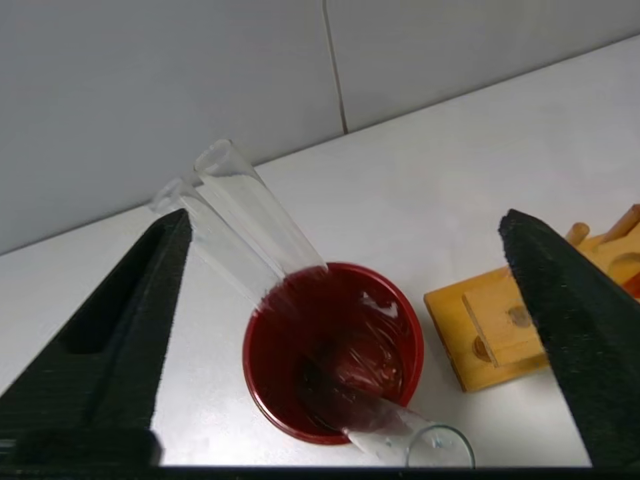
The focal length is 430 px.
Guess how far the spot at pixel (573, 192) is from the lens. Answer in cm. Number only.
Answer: 30.4
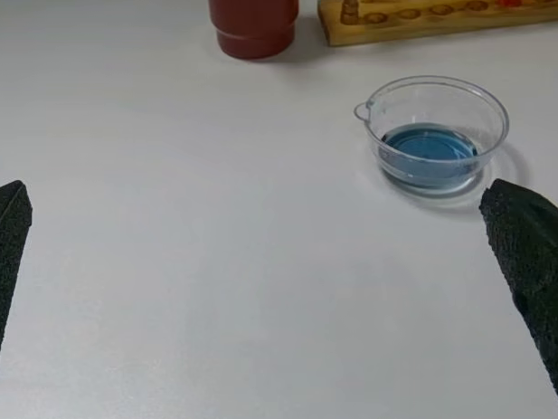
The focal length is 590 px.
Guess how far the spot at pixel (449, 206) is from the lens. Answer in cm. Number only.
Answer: 37.9
